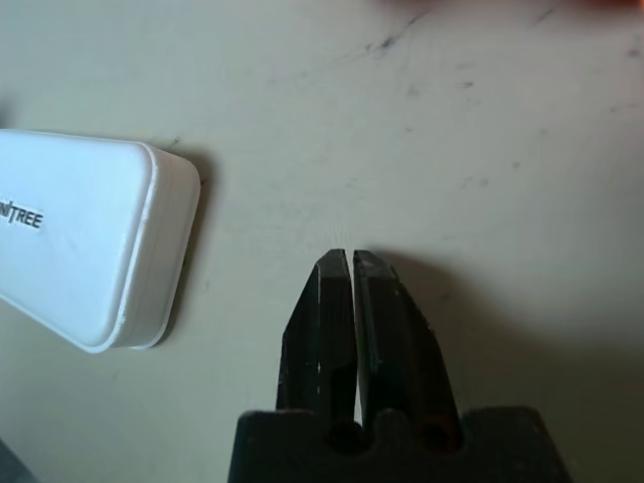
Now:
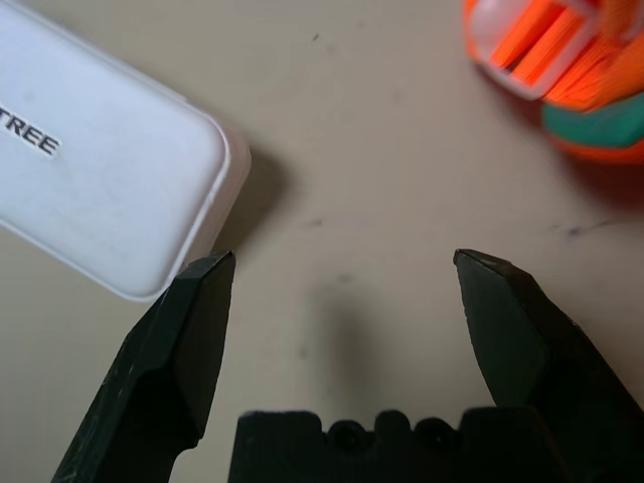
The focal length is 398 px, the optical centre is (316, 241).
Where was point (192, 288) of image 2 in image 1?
on the gripper
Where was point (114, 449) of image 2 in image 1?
on the gripper
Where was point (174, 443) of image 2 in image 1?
on the gripper
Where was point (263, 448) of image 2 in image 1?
on the gripper
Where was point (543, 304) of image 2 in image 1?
on the gripper
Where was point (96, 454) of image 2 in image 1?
on the gripper
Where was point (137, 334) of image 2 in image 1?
on the gripper
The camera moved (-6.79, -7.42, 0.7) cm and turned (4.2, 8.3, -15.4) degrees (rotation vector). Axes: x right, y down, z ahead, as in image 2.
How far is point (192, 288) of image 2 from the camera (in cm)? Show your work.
Same point in image 1: it moves with the camera, so can't triangulate
Depth ~ 9.9 cm
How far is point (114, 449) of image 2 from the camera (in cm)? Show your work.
Same point in image 1: it moves with the camera, so can't triangulate
Depth ~ 6.5 cm
